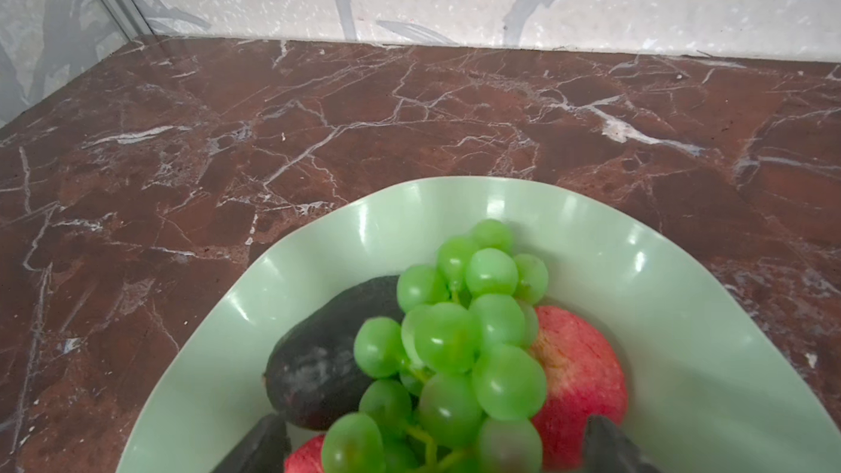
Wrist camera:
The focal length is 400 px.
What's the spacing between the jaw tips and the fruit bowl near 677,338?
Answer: The fingertips are 0.107m from the fruit bowl near 677,338.
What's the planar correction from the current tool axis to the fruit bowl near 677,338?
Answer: To line the gripper up with the fruit bowl near 677,338 in its own frame, it should move 0.093m to the right and 0.021m down.
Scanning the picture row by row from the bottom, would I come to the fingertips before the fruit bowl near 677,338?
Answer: Yes.
